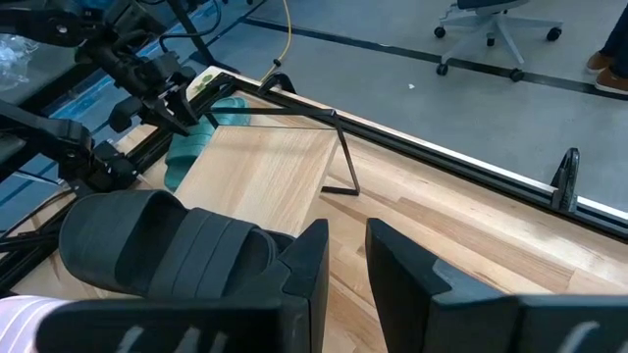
Moving forward 0.06 meters along where it's aimed, does the hand stay short of the pink slide at (x=25, y=309)? True or false?
=> true
For alignment with the pink slide at (x=25, y=309), what lateral step should the arm take (metres)? Leave out the unit. Use signs: + is right.
=> -0.245
Using the camera on my hand, how far up or down is the pink slide at (x=25, y=309) from where I point (metres)? Leave out the unit. Count up as positive.
=> -0.129
